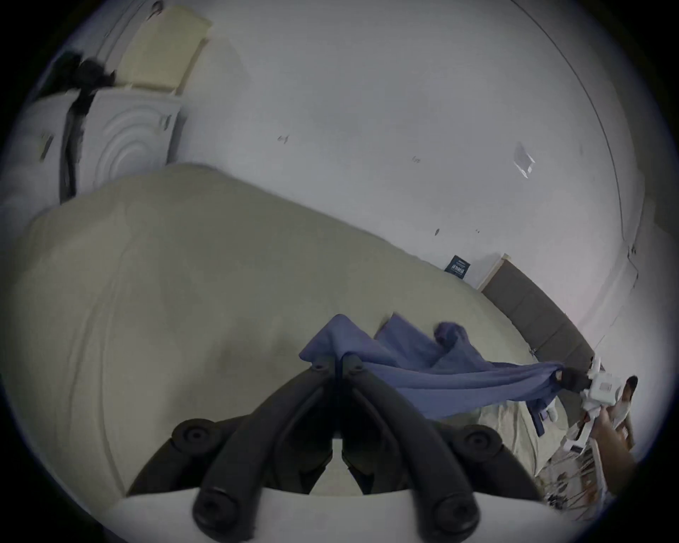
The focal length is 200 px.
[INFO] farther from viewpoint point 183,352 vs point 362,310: Point 362,310
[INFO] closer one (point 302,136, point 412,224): Point 302,136
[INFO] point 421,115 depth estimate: 75 cm
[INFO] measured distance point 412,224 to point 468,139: 61 cm
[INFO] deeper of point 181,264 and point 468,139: Point 468,139
